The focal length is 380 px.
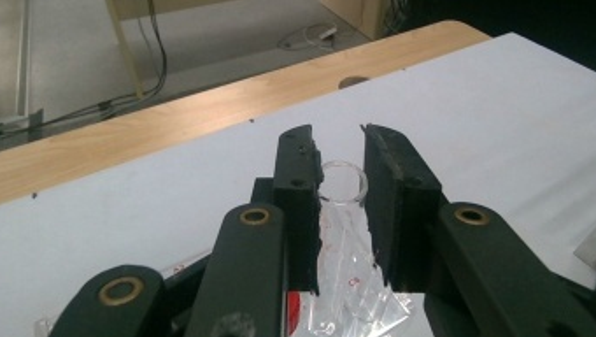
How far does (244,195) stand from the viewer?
0.317m

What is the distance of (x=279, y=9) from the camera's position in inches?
86.13

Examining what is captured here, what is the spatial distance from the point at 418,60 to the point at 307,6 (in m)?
1.914

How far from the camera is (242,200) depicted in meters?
0.313

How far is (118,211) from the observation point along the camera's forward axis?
305 mm

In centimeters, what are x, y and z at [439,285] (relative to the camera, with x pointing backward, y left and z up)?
(-7.8, -2.9, -2.4)

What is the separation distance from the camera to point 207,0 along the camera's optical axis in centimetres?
140.8

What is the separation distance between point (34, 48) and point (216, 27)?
3.016ft

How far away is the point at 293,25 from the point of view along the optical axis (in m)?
2.040

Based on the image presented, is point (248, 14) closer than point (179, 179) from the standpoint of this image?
No

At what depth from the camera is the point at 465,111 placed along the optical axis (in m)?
0.396

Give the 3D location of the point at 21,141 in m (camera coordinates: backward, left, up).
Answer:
(-1.365, 0.997, 0.099)

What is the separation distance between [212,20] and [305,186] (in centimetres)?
222.3

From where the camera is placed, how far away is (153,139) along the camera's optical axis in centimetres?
39.6

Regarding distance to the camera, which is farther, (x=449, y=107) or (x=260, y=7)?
(x=260, y=7)

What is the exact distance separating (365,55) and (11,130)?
4.766 feet

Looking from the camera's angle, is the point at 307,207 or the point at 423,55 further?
the point at 423,55
